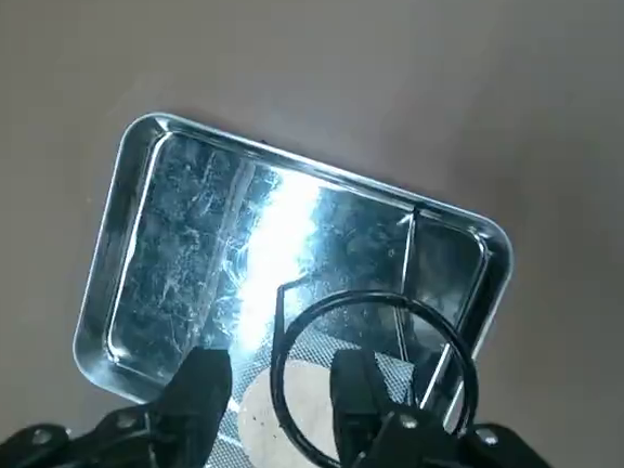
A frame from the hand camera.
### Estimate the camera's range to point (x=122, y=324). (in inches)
12.5 in

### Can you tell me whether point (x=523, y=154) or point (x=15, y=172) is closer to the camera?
Point (x=523, y=154)

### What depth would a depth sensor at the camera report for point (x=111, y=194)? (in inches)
11.2 in

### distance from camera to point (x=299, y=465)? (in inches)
11.1 in

